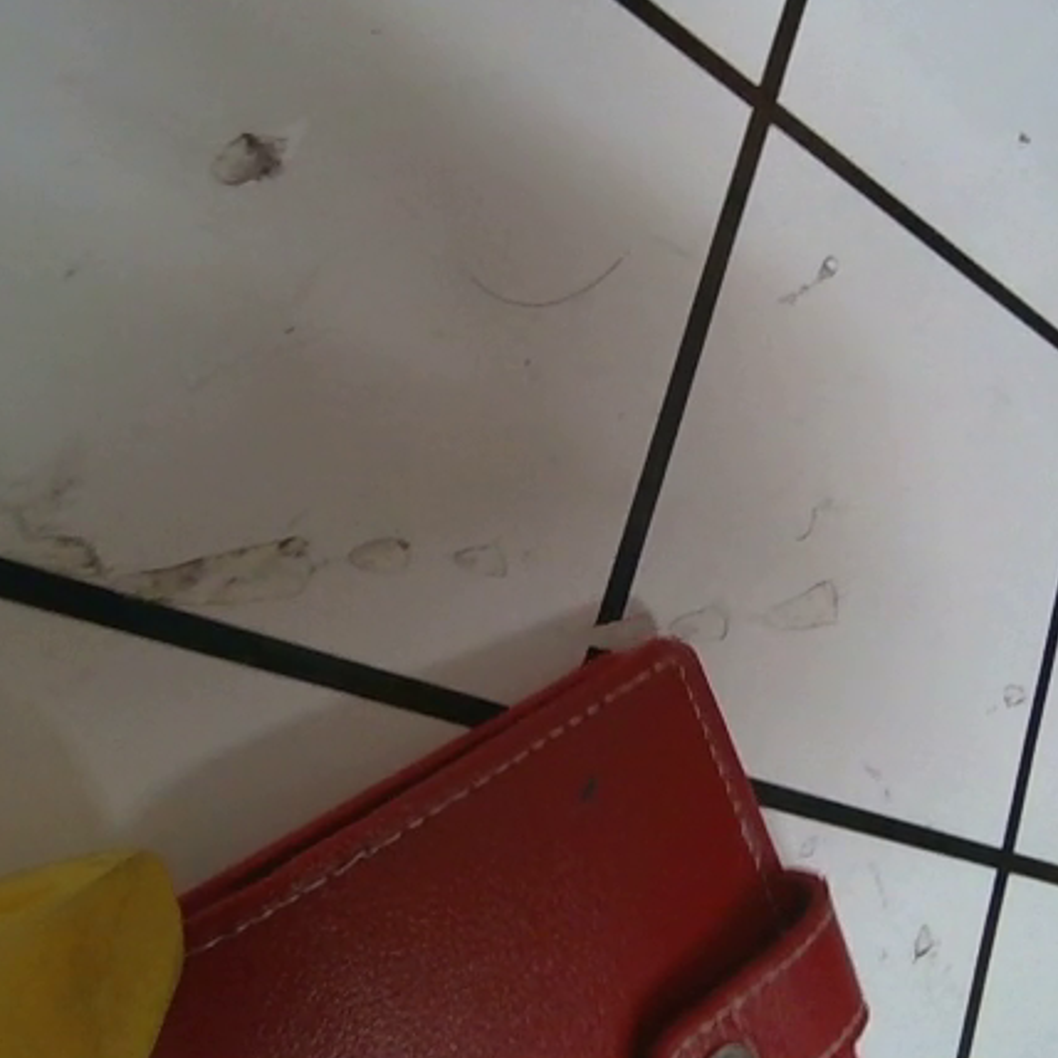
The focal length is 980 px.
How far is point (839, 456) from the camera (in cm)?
15.9
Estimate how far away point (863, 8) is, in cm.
16.2
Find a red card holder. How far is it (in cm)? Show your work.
Position in the image: (552, 930)
Edges: (198, 887), (824, 887)
Size in the image = 824 - 198 = 626 px
Actual size ~ 8.2 cm
Depth = focal length * actual size / size in the image = 980 * 8.2 / 626 = 12.8 cm
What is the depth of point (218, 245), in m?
0.106
